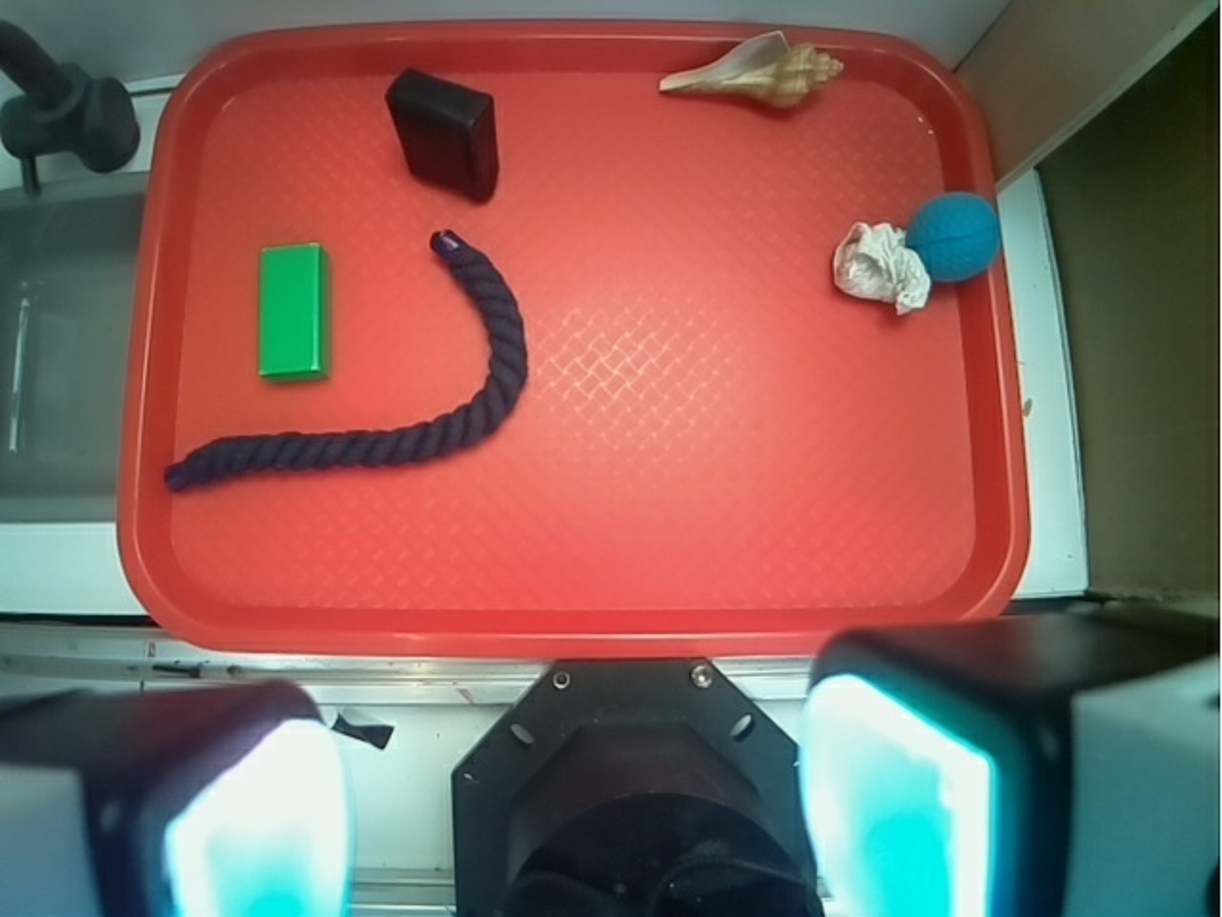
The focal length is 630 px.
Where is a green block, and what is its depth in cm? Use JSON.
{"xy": [293, 310], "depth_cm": 28.2}
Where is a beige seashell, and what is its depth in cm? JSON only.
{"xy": [757, 77], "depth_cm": 30.0}
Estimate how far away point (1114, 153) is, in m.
0.27
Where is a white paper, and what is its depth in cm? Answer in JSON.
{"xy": [881, 264], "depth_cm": 28.2}
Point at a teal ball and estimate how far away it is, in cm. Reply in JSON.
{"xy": [955, 237], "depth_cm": 27.3}
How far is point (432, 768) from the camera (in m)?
0.28
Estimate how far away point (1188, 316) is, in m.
0.24
